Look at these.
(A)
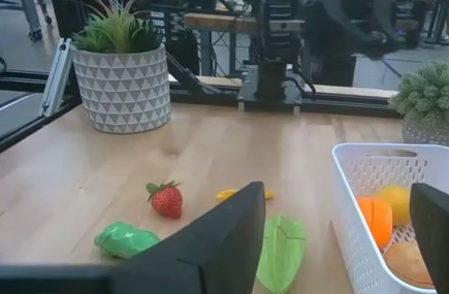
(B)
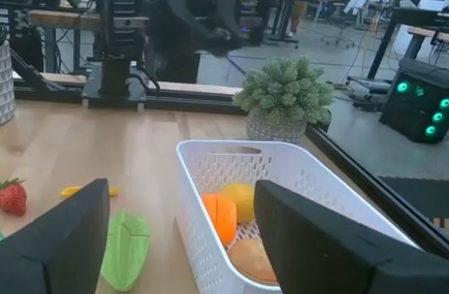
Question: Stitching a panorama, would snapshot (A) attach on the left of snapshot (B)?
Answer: yes

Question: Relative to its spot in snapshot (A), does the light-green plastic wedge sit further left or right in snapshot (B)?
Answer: left

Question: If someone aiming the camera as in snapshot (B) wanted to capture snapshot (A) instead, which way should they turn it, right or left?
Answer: left

